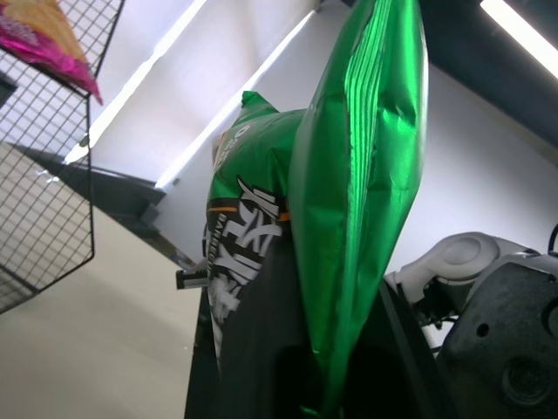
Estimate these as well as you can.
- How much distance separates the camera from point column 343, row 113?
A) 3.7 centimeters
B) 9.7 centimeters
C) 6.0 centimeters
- C
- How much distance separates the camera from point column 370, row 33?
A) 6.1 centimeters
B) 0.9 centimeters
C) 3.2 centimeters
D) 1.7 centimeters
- A
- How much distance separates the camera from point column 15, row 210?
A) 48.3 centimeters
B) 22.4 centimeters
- A
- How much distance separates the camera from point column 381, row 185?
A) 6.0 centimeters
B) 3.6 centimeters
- A
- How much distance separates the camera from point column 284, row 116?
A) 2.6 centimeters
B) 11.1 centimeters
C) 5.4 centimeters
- B
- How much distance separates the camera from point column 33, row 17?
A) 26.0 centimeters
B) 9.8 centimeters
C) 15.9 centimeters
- A
